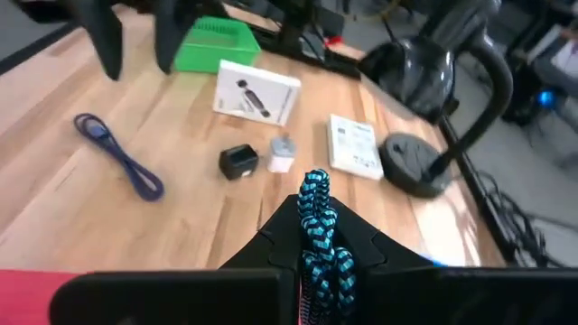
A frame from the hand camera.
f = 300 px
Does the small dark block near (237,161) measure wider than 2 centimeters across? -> yes
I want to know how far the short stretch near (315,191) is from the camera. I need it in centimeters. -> around 9.4 centimeters
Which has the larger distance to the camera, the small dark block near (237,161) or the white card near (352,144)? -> the white card
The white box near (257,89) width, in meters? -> around 0.114 meters
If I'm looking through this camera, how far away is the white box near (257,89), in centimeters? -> around 42.6 centimeters
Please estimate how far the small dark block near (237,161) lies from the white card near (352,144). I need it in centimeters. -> around 20.0 centimeters
